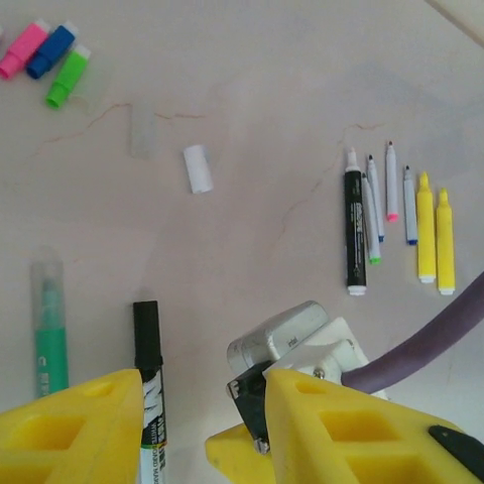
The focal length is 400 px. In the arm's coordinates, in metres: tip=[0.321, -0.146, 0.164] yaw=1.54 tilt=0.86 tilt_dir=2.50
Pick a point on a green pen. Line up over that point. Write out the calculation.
Green pen: at (51, 348)
Where the gripper would land: (59, 359)
Offset right in the picture ≈ -0.004 m
Offset up in the picture ≈ 0.005 m
Picture right, in the arm's axes = (cos(yaw), sin(yaw)) = (cos(1.54), sin(1.54)) = (0.031, 1.000)
Picture up, in the arm's axes = (-sin(yaw), cos(yaw)) = (-1.000, 0.031)
Move = offset right × picture right + offset up × picture up = -0.004 × (0.031, 1.000) + 0.005 × (-1.000, 0.031) = (-0.005, -0.004) m
Target = tip + move = (0.321, -0.146) + (-0.005, -0.004) = (0.316, -0.150) m
Distance to move = √((-0.005)² + (-0.004)²) = 0.006 m
Already lined up (within 0.02 m)? 0.006 < 0.02, so yes
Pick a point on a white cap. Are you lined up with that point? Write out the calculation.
White cap: at (198, 168)
Where the gripper would land: (59, 359)
Offset right in the picture ≈ 0.082 m
Offset up in the picture ≈ 0.121 m
Picture right, in the arm's axes = (cos(yaw), sin(yaw)) = (cos(1.54), sin(1.54)) = (0.031, 1.000)
Picture up, in the arm's axes = (-sin(yaw), cos(yaw)) = (-1.000, 0.031)
Move = offset right × picture right + offset up × picture up = 0.082 × (0.031, 1.000) + 0.121 × (-1.000, 0.031) = (-0.118, 0.086) m
Target = tip + move = (0.321, -0.146) + (-0.118, 0.086) = (0.203, -0.060) m
Distance to move = √((-0.118)² + 0.086²) = 0.146 m
Lined up (within 0.02 m)? 0.146 ≥ 0.02, so no
